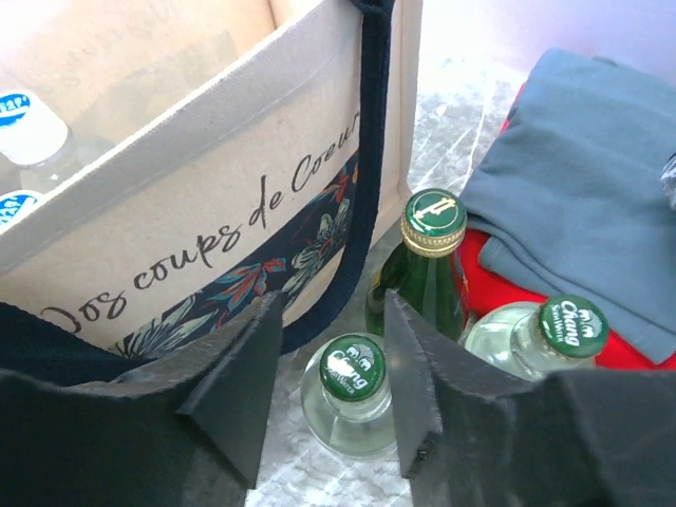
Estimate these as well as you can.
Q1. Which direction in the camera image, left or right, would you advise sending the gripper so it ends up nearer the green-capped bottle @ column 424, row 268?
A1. right

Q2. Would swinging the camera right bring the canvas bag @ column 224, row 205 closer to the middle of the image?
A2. no

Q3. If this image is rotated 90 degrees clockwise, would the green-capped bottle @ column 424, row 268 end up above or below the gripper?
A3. below

